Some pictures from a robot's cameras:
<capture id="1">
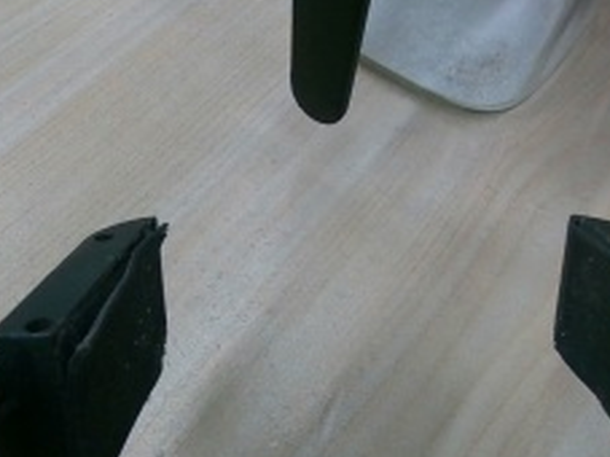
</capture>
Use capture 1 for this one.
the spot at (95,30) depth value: 18.1 centimeters.
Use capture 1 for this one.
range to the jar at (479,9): 18.3 centimeters.
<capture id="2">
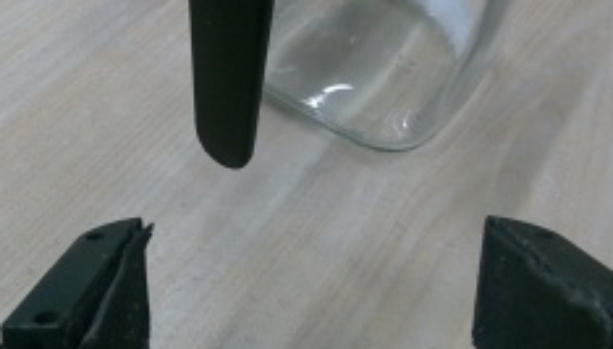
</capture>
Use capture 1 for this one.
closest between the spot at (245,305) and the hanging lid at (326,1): The hanging lid at (326,1).
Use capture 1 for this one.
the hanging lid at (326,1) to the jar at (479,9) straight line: 9.0 centimeters.
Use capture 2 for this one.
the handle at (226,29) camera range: 10.9 centimeters.
